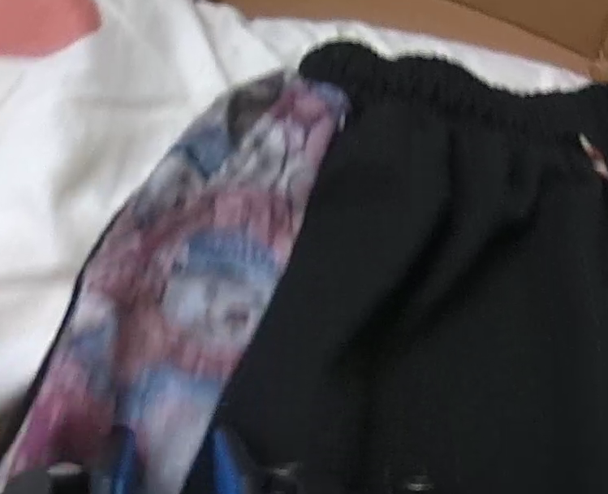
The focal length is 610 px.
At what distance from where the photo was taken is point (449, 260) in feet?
0.669

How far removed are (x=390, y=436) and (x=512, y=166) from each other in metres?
0.121

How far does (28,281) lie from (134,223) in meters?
0.040

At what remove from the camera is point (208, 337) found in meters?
0.177

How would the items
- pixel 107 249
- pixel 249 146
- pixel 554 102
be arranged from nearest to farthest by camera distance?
pixel 107 249, pixel 249 146, pixel 554 102

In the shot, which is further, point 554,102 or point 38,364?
point 554,102

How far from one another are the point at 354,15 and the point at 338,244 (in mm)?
267

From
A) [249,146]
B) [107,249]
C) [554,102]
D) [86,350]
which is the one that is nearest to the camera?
[86,350]

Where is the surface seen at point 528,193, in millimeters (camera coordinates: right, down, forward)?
(89, -22, 225)

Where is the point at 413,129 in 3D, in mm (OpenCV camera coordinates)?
(43, -45, 225)

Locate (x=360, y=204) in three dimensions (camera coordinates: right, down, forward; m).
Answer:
(0.019, -0.014, 0.202)

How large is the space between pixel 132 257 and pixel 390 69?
0.138 metres

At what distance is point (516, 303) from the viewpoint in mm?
202

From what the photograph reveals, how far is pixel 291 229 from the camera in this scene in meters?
0.199

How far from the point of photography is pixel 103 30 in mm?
237

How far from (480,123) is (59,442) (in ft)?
0.648

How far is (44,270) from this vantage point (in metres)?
0.182

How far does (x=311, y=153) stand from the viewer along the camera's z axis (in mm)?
210

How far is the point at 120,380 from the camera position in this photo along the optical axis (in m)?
0.160

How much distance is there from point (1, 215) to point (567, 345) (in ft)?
0.652

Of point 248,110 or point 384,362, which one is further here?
point 248,110

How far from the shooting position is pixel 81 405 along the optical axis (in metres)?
0.145
